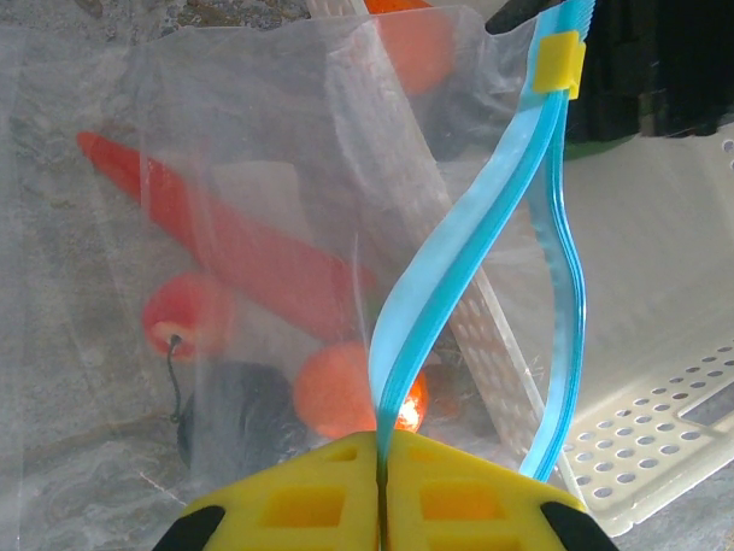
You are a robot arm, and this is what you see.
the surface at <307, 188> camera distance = 0.27m
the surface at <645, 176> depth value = 0.33m
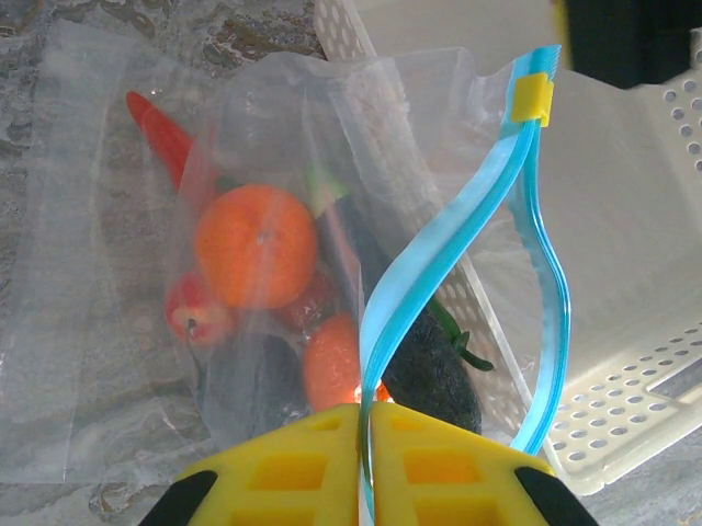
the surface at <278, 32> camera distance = 0.30m
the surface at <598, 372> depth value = 0.31m
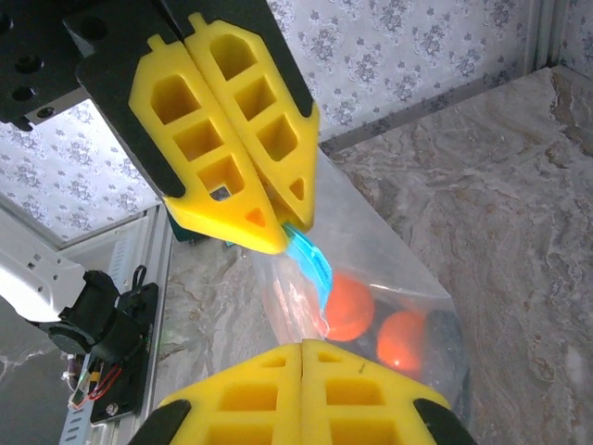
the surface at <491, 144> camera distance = 0.53m
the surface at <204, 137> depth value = 0.10m
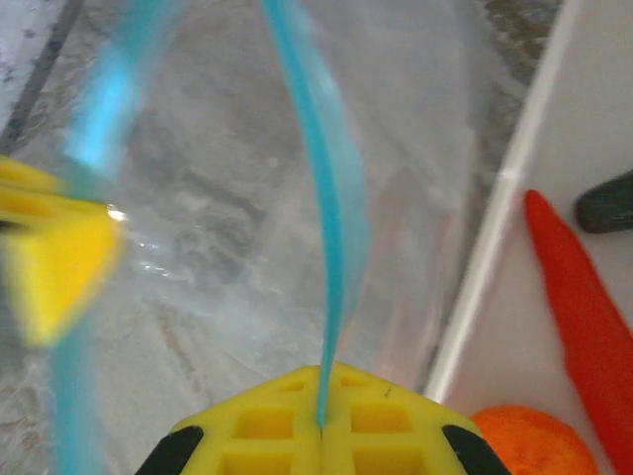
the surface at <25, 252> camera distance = 0.09m
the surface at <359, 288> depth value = 0.26m
